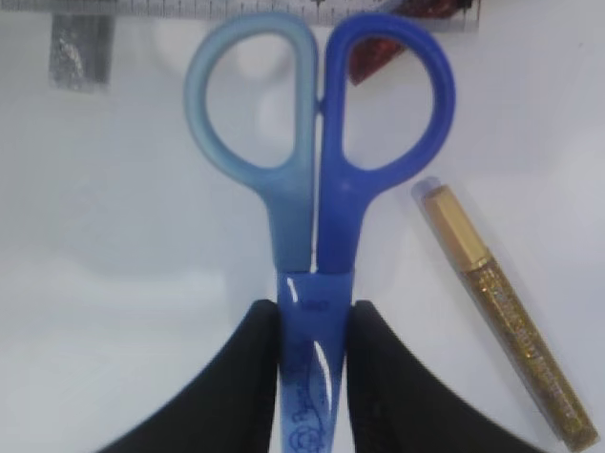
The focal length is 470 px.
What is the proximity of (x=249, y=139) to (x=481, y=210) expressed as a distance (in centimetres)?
9.5

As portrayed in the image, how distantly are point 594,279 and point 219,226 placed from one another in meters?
0.15

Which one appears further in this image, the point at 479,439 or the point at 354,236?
the point at 354,236

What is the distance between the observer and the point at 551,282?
7.63 inches

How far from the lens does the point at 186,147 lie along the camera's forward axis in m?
0.17

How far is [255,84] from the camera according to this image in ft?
0.56

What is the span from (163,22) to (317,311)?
12.0 cm

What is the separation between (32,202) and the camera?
0.17 m

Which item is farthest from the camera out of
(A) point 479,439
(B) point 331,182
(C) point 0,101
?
(C) point 0,101

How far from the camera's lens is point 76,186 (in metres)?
0.17

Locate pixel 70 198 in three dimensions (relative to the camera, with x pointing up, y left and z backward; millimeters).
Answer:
(10, 86, -175)

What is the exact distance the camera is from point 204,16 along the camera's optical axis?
165 mm

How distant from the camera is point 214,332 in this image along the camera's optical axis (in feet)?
0.62

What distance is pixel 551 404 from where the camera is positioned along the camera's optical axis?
19.4cm

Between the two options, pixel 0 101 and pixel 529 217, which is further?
pixel 529 217

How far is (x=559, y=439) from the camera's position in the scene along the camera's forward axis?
8.18 inches

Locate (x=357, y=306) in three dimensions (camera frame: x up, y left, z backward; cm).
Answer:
(-1.9, -1.3, -11.3)

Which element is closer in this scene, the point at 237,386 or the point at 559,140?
the point at 237,386

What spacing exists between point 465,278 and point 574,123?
0.07 m

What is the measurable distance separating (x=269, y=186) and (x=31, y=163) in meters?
0.12

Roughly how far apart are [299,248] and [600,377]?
17.3 centimetres

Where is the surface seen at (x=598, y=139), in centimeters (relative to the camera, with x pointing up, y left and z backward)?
(3.4, -11.6, -18.4)

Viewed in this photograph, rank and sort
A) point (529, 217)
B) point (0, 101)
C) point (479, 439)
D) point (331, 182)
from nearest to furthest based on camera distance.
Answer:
point (479, 439)
point (331, 182)
point (0, 101)
point (529, 217)
